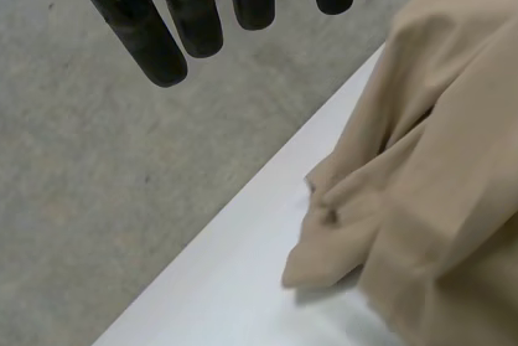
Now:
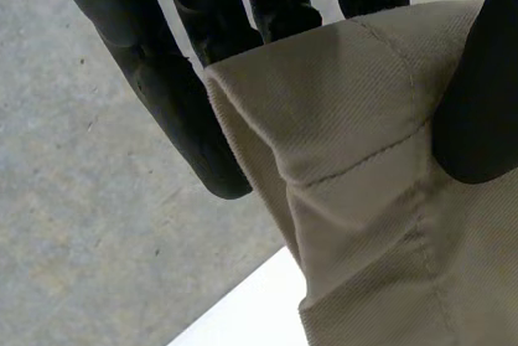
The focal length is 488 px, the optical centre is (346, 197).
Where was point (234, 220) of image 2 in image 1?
[216, 143]
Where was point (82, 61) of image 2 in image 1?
[51, 6]
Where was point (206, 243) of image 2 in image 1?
[191, 168]
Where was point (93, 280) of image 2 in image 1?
[93, 209]
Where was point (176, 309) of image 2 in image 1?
[173, 230]
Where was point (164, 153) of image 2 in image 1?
[139, 86]
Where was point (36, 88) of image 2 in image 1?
[13, 35]
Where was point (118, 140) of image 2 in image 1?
[95, 78]
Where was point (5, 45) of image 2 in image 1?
out of view
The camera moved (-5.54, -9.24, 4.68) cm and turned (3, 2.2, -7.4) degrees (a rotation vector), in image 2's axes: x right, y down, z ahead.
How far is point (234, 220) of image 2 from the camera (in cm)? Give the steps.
Match in image 1: (216, 143)
Lens distortion: small
With the camera's turn undone = (216, 143) rotated by (-3, -2.2, 7.4) degrees = (203, 151)
Parallax in y = 151 − 220 = -69 px
Pixels from centre = 151 − 197 = -46 px
Depth = (focal length × move down − pixels from centre × move ahead) / parallax = (488 × (-9.24) − (-46) × 4.68) / (-69) = (-4509.12 − (-215.28)) / (-69) = -4293.84 / (-69) = 62.2 cm
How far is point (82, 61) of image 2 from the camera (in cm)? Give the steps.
Match in image 1: (51, 6)
Lens distortion: small
With the camera's turn undone = (51, 6) rotated by (-3, -2.2, 7.4) degrees = (57, -7)
Parallax in y = -7 − 61 = -68 px
Pixels from centre = -7 − 197 = -204 px
Depth = (focal length × move down − pixels from centre × move ahead) / parallax = (488 × (-9.24) − (-204) × 4.68) / (-68) = (-4509.12 − (-954.72)) / (-68) = -3554.4 / (-68) = 52.3 cm
